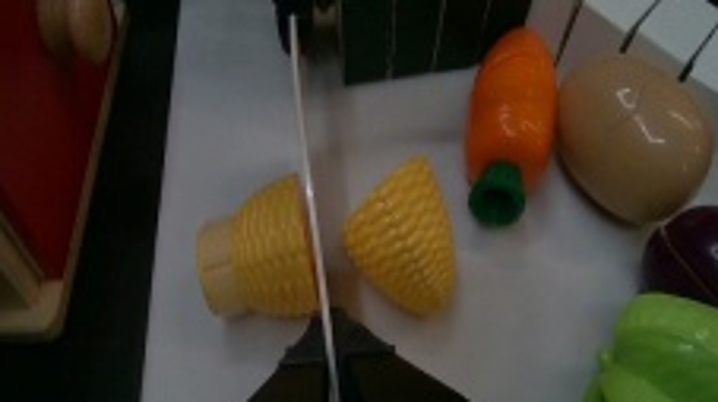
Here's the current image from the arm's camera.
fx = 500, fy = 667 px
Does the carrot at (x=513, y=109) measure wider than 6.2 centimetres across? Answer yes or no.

no

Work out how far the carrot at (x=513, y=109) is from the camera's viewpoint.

Around 0.203 metres.

